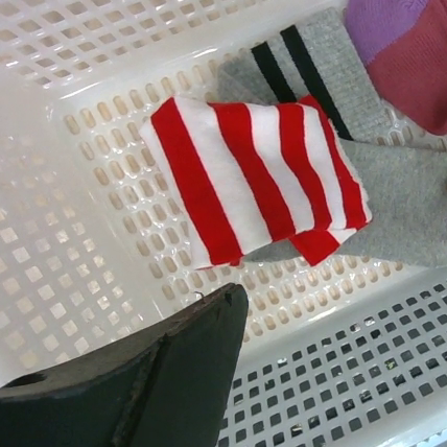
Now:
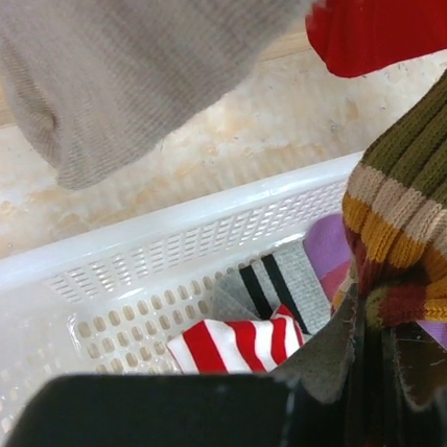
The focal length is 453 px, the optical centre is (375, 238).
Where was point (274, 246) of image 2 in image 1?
[300, 16]
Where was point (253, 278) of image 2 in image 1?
[270, 59]
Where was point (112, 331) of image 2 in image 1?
[104, 128]
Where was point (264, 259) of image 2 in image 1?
[284, 32]
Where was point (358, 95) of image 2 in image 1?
out of view
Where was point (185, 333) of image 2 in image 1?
[153, 116]
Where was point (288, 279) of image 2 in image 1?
[319, 61]
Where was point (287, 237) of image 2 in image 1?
[318, 2]
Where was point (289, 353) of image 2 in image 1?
[314, 157]
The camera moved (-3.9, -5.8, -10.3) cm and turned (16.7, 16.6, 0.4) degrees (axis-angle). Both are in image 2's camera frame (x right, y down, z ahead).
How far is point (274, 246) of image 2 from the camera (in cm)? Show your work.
Same point in image 1: (300, 16)
Lens distortion: small
With the camera's turn undone = (300, 16) rotated by (-16.7, -16.6, -0.4) degrees = (167, 152)
Parallax in x = 167 - 274 = -107 px
Pixels from centre = 167 - 375 = -208 px
Depth = (focal length * move right - pixels from centre * move ahead) / parallax = (453 * (-3.9) - (-208) * (-10.3)) / (-107) = (-1766.7 - 2142.4) / (-107) = -3909.1 / (-107) = 36.5 cm
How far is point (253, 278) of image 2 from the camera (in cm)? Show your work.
Same point in image 1: (270, 59)
Lens distortion: small
With the camera's turn undone = (270, 59) rotated by (-16.7, -16.6, -0.4) degrees = (129, 190)
Parallax in x = 129 - 253 = -124 px
Pixels from centre = 129 - 375 = -246 px
Depth = (focal length * move right - pixels from centre * move ahead) / parallax = (453 * (-3.9) - (-246) * (-10.3)) / (-124) = (-1766.7 - 2533.8) / (-124) = -4300.5 / (-124) = 34.7 cm
